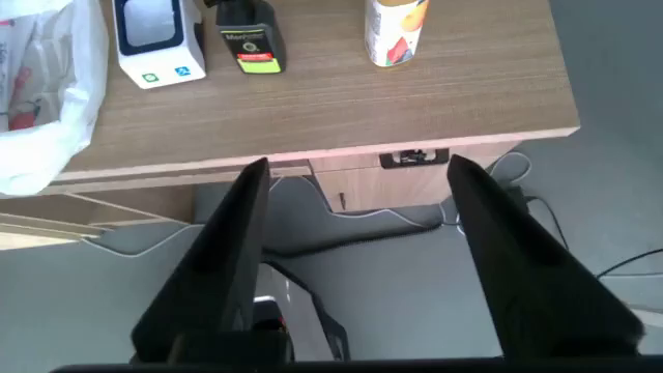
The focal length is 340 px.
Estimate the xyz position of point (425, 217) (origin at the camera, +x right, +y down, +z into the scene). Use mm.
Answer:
(322, 111, 1148)

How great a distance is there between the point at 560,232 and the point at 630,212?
0.242 m

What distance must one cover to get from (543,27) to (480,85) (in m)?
0.135

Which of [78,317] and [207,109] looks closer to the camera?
[207,109]

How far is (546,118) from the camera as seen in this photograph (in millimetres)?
448

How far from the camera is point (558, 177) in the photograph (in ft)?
3.764

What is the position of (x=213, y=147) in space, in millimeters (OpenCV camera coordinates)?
(-161, -51, 463)

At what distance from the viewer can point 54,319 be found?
1.079 metres

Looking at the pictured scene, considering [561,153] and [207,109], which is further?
[561,153]

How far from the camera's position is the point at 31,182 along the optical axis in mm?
447

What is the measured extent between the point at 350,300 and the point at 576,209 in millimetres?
812

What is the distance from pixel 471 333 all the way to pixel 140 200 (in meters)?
1.057

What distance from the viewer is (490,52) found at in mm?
479

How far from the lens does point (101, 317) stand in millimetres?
1069

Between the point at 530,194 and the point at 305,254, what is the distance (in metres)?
0.792

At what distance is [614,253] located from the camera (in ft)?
3.500

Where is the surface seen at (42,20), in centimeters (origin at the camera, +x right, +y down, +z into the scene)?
(-44.1, -25.2, 51.0)

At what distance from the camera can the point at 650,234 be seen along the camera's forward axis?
1.074 m

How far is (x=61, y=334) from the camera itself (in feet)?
3.492

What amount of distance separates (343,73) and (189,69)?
214 millimetres
